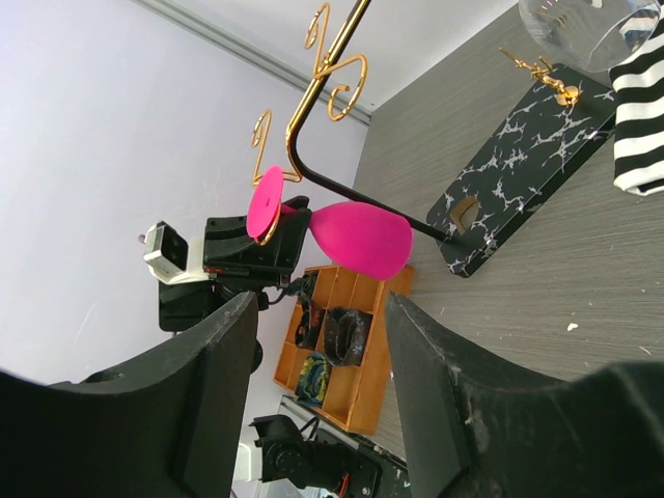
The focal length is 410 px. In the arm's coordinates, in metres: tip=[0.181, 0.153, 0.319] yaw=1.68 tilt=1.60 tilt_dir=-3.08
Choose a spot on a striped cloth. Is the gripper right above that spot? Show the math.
Striped cloth: pixel (637, 78)
Where the gripper would land: right of the image
Error right in the image ≈ 0.110 m (measured in the arm's xy plane; from this camera angle, the point appears left of the landing spot)
Error up in the image ≈ 0.307 m
Image right, in the arm's axes = (cos(yaw), sin(yaw)) = (cos(1.68), sin(1.68)) = (-0.109, 0.994)
Image up, in the arm's axes = (-sin(yaw), cos(yaw)) = (-0.994, -0.109)
Move = error right · image right + error up · image up = 0.110 · (-0.109, 0.994) + 0.307 · (-0.994, -0.109) = (-0.317, 0.076) m
New position = tip + move = (0.181, 0.153) + (-0.317, 0.076) = (-0.136, 0.229) m
Distance to move = √((-0.317)² + 0.076²) = 0.326 m
Lined up (within 0.02 m)? 0.326 ≥ 0.02, so no
